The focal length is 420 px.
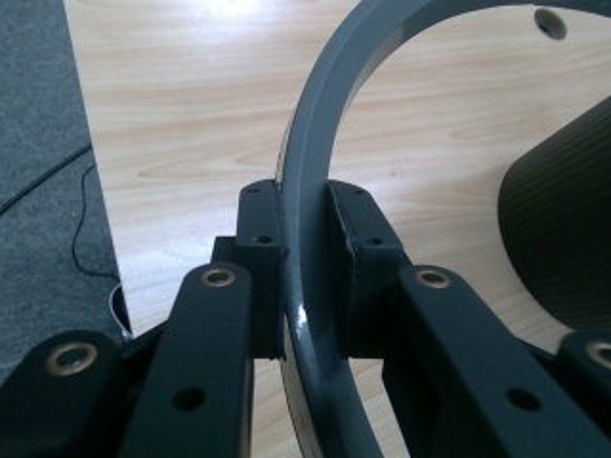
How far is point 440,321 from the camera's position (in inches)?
2.57

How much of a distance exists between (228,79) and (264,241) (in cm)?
30.6

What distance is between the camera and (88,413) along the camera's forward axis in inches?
1.93

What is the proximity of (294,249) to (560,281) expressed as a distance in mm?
335

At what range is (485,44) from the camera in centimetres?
48.2

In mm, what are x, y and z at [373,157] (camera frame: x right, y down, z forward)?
(60, -64, 375)

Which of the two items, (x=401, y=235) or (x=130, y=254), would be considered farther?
(x=401, y=235)

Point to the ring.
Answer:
(321, 144)

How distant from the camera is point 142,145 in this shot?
1.008 feet

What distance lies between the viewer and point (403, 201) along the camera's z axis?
1.213 ft

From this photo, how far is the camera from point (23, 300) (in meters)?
0.78

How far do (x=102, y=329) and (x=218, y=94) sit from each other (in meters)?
0.66

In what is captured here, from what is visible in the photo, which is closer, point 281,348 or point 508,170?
point 281,348

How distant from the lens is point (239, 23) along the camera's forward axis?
0.38 m

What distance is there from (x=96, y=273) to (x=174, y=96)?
25.22 inches

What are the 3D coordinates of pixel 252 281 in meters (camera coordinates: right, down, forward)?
(-0.010, 0.009, 0.074)

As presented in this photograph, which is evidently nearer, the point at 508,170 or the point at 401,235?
the point at 401,235

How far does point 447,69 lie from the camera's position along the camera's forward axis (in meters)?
0.45
